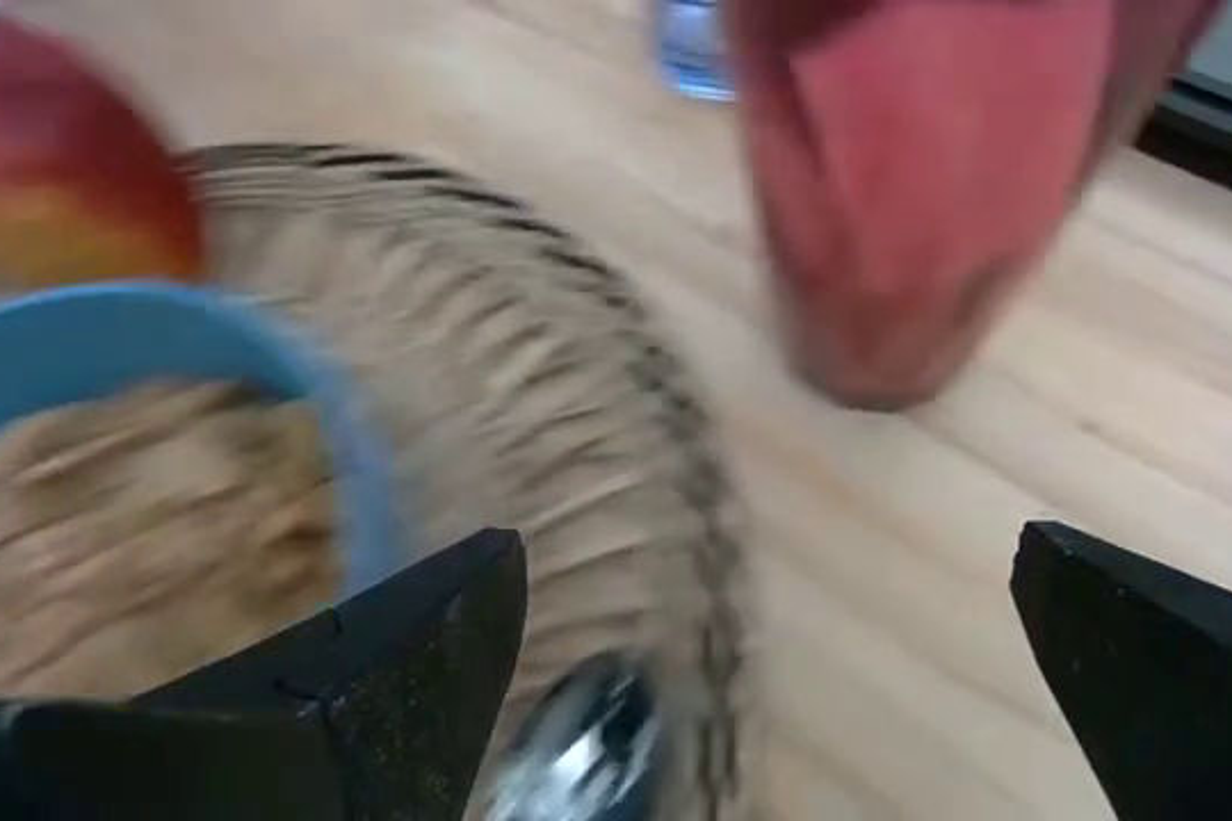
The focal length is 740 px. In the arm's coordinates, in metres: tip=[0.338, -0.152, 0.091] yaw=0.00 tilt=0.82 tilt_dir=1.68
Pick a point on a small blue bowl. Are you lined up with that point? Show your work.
Small blue bowl: at (85, 340)
Where the gripper would land if lowered straight down: (794, 644)
Offset right in the image ≈ -0.166 m
Offset up in the image ≈ 0.062 m
Image right, in the arm's axes = (cos(yaw), sin(yaw)) = (cos(0.00), sin(0.00)) = (1.000, 0.000)
Image up, in the arm's axes = (-sin(yaw), cos(yaw)) = (0.000, 1.000)
Move = offset right × image right + offset up × image up = -0.166 × (1.000, 0.000) + 0.062 × (0.000, 1.000) = (-0.166, 0.062) m
Target = tip + move = (0.338, -0.152) + (-0.166, 0.062) = (0.172, -0.090) m
Length of the move = √((-0.166)² + 0.062²) = 0.177 m
Lined up (within 0.02 m)? 0.177 ≥ 0.02, so no
